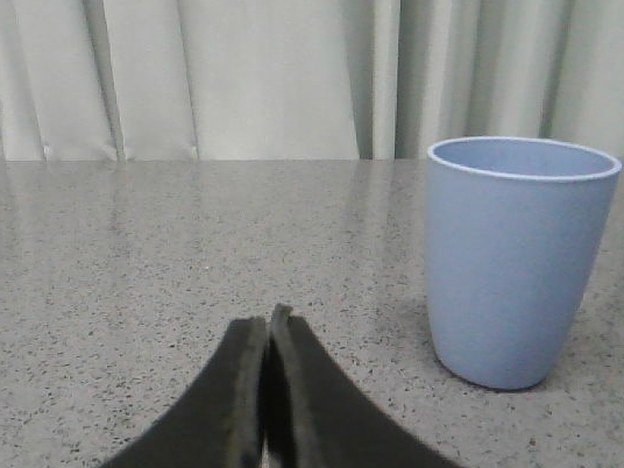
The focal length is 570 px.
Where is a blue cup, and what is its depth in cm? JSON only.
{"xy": [517, 260], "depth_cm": 23.4}
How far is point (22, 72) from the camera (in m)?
0.65
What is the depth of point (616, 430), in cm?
24.2
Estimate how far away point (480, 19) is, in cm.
67.9
